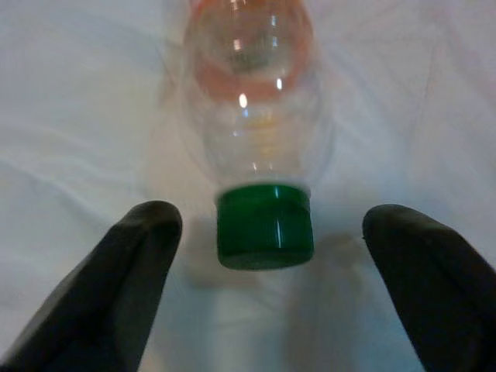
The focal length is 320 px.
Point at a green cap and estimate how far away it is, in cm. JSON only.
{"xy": [266, 226], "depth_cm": 9.5}
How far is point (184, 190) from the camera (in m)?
0.14
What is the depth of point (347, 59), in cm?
15.5
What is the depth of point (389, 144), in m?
0.14
